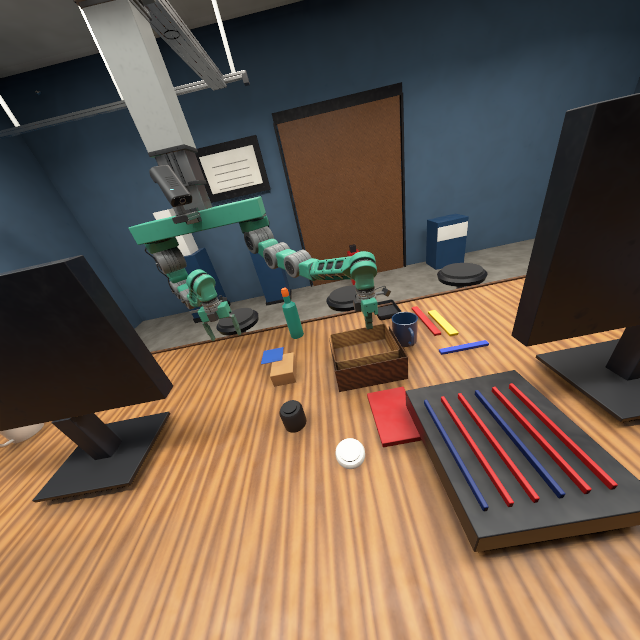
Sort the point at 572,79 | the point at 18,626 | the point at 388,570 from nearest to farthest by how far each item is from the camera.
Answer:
the point at 388,570 → the point at 18,626 → the point at 572,79

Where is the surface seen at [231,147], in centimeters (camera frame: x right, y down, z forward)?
(-118.4, -230.7, 326.2)

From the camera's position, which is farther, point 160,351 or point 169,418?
point 160,351

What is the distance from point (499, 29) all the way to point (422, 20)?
955mm

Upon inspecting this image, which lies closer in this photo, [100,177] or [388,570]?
[388,570]

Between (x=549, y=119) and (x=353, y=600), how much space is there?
17.710ft

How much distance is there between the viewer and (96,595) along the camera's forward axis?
0.462 meters

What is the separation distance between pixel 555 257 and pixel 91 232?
5209 mm

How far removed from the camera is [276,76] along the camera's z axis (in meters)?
2.978

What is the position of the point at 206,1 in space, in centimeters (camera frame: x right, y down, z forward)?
(-112.1, -314.6, 241.0)

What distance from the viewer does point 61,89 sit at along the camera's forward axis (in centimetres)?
290.7

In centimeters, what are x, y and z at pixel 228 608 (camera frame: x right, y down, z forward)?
(-15.5, 48.9, 41.3)

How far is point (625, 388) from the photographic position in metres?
0.570

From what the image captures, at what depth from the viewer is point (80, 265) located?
45.1 centimetres

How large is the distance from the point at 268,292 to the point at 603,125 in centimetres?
376.8

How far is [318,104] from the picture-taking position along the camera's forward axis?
309.3 cm

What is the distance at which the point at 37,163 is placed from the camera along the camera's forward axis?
126.65 inches

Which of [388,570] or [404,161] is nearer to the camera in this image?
[388,570]

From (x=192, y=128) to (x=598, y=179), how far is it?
4166 mm

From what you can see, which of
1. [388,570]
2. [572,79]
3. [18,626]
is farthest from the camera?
[572,79]

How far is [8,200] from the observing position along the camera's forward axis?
2.820 meters

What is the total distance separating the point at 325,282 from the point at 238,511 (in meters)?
3.916

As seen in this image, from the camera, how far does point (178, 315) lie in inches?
172.51
